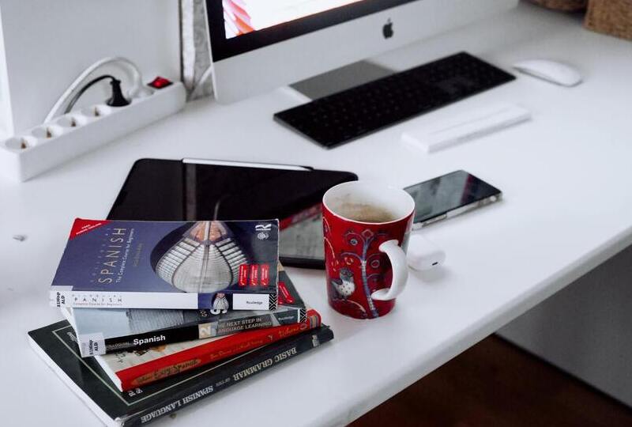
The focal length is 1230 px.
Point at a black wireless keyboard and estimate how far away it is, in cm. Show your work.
Pixel: (393, 100)
Opposite edges: (279, 121), (509, 73)
Span in pixels = sqrt((509 - 279)**2 + (121 - 73)**2) = 235 px
Physical span ~ 34.0 cm
Distance from the camera = focal length * physical span / span in pixels = 1230 * 34.0 / 235 = 178.0 cm
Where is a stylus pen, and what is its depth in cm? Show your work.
Pixel: (247, 165)
Opposite edges: (182, 160), (312, 168)
Span in pixels = sqrt((312 - 182)**2 + (168 - 160)**2) = 130 px
Physical span ~ 16.5 cm
Distance from the camera = focal length * physical span / span in pixels = 1230 * 16.5 / 130 = 156.1 cm
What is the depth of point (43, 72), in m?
1.617
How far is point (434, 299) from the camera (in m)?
1.355
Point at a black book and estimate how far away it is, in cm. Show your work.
Pixel: (174, 323)
Opposite edges: (77, 335), (305, 307)
Span in pixels = sqrt((305 - 77)**2 + (335 - 307)**2) = 230 px
Physical span ~ 22.7 cm
Distance from the camera = focal length * physical span / span in pixels = 1230 * 22.7 / 230 = 121.4 cm
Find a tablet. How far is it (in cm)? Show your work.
Pixel: (233, 199)
Opposite edges: (124, 185), (318, 209)
Span in pixels = sqrt((318 - 124)**2 + (209 - 185)**2) = 195 px
Physical span ~ 23.9 cm
Distance from the camera = focal length * physical span / span in pixels = 1230 * 23.9 / 195 = 150.8 cm
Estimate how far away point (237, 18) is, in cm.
155.9
